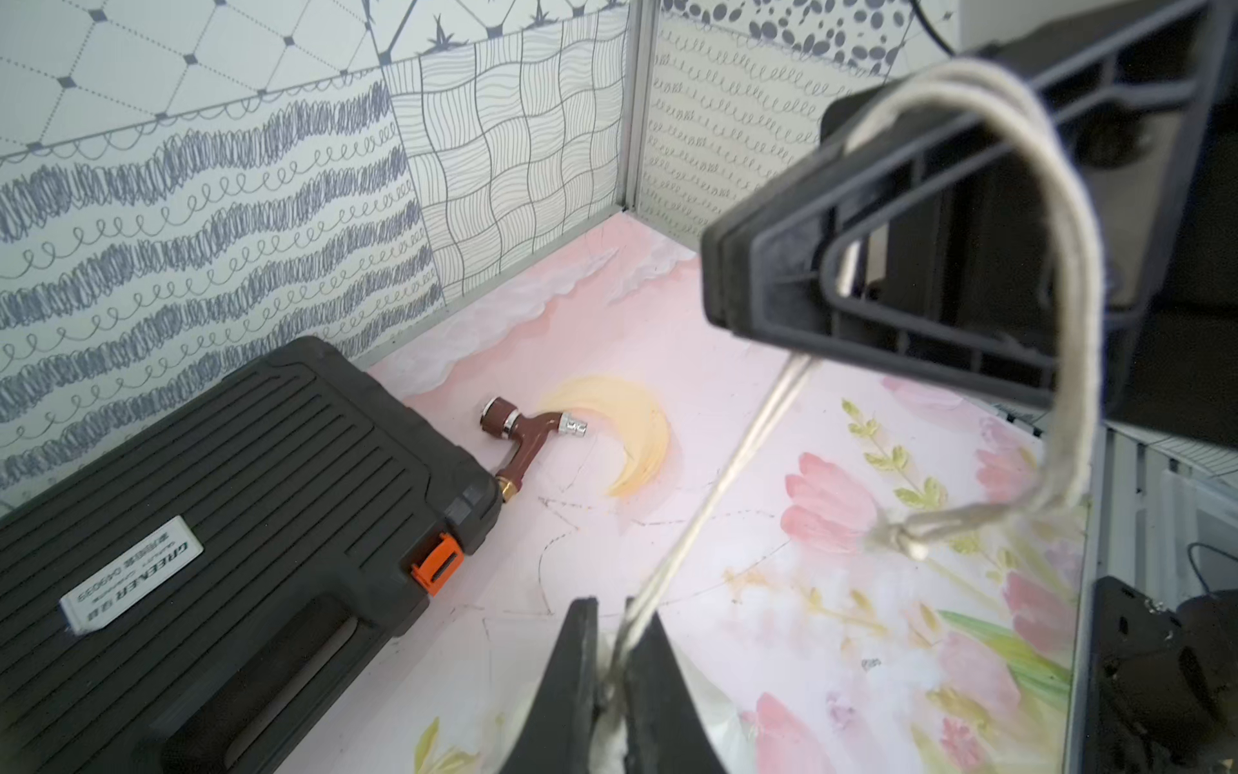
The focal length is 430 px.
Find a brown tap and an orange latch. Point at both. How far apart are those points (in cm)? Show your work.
Brown tap: pixel (505, 423), depth ~ 45.1 cm
Orange latch: pixel (432, 573), depth ~ 33.6 cm
Offset in the image plane ~ 10.2 cm
Depth offset = 45.1 - 33.6 = 11.5 cm
Total distance = sqrt(offset in the image plane**2 + depth offset**2) = sqrt(10.2**2 + 11.5**2) = 15.4 cm
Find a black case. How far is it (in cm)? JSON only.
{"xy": [315, 485], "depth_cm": 34.6}
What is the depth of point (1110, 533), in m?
0.449
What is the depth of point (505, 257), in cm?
66.4
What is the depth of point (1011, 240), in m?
0.080
